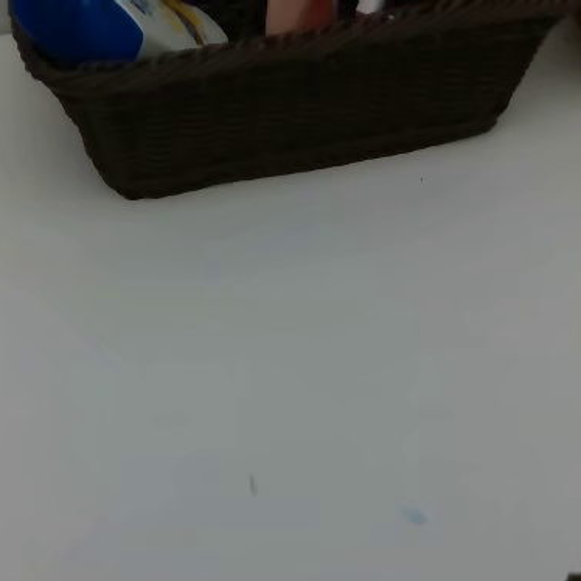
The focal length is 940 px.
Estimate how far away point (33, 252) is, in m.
0.509
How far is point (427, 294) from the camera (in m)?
0.489
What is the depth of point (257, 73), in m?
0.467
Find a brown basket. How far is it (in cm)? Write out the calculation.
Location: (418, 76)
Endpoints: (68, 111), (532, 57)
Apparent size = sqrt((532 - 68)^2 + (111 - 57)^2) = 467 px
Physical size: about 24.7 cm
Distance = focal length * physical size / apparent size = 940 * 24.7 / 467 = 49.7 cm
